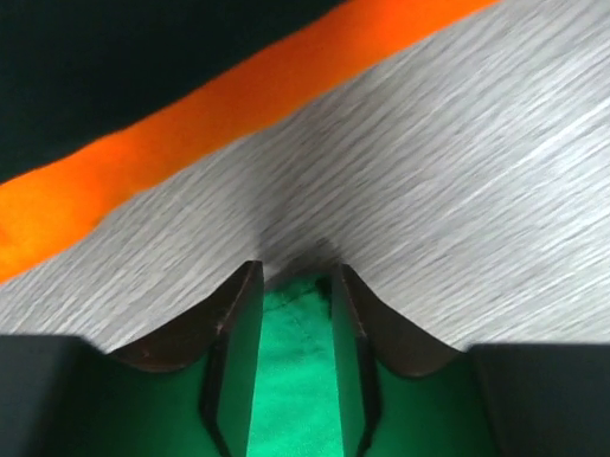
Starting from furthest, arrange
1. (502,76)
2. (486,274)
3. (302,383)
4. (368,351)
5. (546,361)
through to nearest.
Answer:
(302,383), (486,274), (502,76), (368,351), (546,361)

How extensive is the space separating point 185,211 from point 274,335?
0.053 m

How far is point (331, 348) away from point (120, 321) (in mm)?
82

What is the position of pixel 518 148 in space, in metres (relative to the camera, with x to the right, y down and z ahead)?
(0.059, -0.022, 0.129)

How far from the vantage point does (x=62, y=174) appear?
0.097m

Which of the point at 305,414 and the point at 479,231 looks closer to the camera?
the point at 479,231

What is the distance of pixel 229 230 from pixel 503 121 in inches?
3.53

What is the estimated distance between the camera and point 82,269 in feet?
0.562

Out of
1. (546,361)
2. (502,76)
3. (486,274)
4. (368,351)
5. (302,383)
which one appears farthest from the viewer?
(302,383)

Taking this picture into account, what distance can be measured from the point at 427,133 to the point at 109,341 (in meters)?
0.142

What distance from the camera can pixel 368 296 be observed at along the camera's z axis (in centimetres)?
11.5

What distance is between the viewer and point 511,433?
1.23 inches

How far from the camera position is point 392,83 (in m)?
0.128

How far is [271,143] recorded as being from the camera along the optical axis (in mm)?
140

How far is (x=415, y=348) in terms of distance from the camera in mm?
81

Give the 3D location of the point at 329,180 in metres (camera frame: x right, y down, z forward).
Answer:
(0.008, -0.015, 0.141)

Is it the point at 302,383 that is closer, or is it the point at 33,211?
the point at 33,211

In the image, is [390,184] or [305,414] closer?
[390,184]

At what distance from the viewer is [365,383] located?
0.224 feet

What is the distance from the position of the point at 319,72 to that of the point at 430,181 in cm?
4.5

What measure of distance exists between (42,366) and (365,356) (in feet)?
0.177

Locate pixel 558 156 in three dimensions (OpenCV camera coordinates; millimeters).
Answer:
(70, -20, 128)

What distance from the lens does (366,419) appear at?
6.8 centimetres
